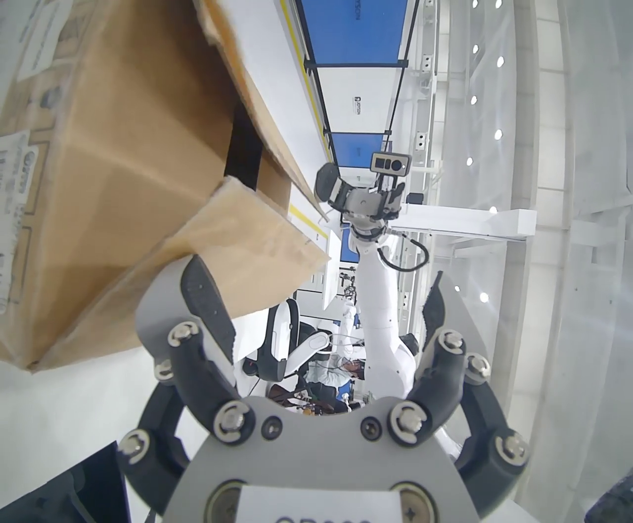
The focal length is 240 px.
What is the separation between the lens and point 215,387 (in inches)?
2.68

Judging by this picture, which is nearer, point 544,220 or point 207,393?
point 207,393

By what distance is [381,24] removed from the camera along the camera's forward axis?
2.030m

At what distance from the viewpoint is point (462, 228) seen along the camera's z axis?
213.55 inches

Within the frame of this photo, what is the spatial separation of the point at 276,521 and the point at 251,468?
0.036 ft

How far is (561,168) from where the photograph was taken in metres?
4.357

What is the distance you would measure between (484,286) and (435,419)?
7.030m

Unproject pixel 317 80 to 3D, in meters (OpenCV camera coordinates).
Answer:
(-0.067, -2.223, 2.824)

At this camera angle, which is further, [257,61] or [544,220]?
[544,220]

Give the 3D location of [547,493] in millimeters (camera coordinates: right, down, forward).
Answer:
(4375, 4521, 3886)

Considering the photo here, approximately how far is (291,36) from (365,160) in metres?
2.842

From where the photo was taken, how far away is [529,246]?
15.471 ft

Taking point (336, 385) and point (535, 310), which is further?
point (535, 310)

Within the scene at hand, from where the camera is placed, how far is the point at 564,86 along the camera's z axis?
13.532 feet

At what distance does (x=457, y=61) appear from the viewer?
5523mm

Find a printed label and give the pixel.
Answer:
[21, 164]

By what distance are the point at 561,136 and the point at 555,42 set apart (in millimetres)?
1956

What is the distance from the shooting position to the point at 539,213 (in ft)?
15.054
